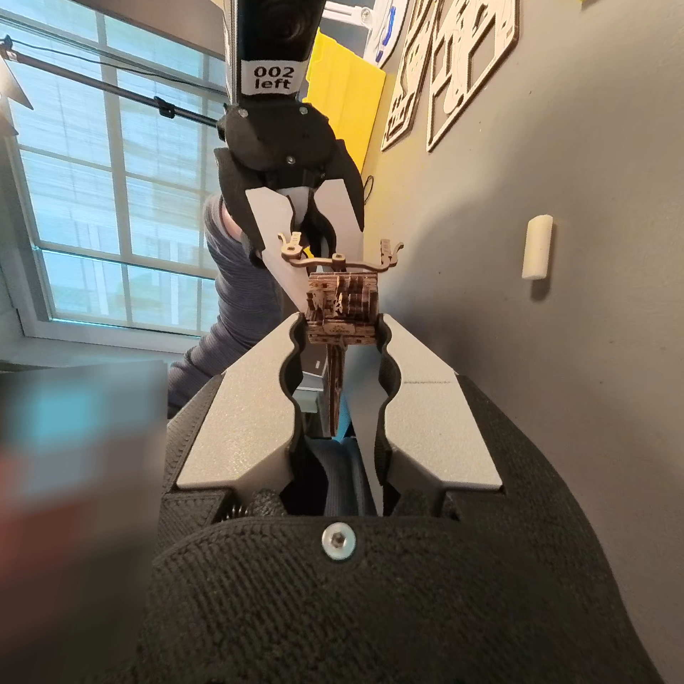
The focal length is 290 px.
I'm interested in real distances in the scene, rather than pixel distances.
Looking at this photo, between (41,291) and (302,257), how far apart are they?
12.346ft

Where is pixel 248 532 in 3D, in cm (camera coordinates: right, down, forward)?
(-1.7, 3.4, 5.1)

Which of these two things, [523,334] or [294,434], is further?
[523,334]

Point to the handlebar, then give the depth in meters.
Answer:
(338,260), 0.157 meters

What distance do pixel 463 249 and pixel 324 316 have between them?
0.111 meters

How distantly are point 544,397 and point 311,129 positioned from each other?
212 millimetres

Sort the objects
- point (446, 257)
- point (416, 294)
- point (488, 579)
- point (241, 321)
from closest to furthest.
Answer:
1. point (488, 579)
2. point (446, 257)
3. point (416, 294)
4. point (241, 321)

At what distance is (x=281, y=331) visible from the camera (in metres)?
0.117

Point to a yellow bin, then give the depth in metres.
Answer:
[344,92], 0.396 metres

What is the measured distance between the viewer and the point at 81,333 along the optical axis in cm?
292.5

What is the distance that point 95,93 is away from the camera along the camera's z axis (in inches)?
84.19

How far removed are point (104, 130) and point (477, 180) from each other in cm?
323.9

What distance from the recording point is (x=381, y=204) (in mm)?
351

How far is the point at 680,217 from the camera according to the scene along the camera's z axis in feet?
0.293

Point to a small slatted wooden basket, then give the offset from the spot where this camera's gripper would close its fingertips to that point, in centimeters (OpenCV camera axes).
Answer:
(342,303), offset (0.1, -0.5, -1.7)

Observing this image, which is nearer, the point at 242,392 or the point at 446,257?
the point at 242,392

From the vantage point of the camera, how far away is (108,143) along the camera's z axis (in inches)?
90.30

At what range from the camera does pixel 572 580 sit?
0.049m

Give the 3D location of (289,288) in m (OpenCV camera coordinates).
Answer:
(-0.032, -0.033, 0.177)

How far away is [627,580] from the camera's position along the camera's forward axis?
0.293 feet
